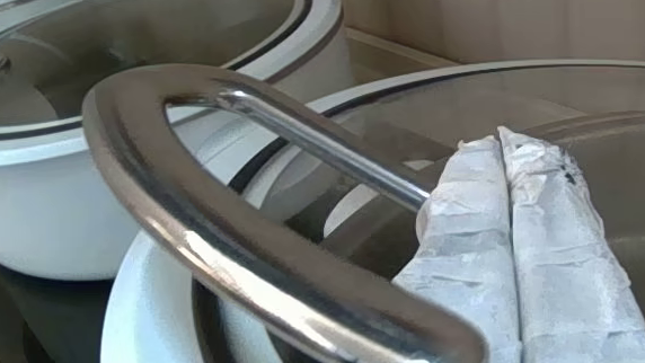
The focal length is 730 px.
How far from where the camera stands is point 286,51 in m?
0.51

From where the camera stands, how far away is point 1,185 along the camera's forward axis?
1.618 ft

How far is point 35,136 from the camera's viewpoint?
0.47 metres

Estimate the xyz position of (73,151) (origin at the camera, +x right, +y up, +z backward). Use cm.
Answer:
(-14.4, 1.7, -46.0)

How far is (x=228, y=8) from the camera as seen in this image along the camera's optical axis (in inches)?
25.76

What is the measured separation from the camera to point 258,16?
0.62 m

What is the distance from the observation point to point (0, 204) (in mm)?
506

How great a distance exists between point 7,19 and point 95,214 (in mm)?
350

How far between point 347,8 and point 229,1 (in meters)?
0.14

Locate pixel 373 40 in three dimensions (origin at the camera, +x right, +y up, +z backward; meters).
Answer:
(0.053, 0.140, -0.726)

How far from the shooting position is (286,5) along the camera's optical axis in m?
0.59

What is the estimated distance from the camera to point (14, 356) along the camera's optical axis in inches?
19.13

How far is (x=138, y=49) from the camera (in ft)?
2.21

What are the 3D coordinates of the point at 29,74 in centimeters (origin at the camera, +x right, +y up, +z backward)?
(-21.6, 8.0, -59.0)
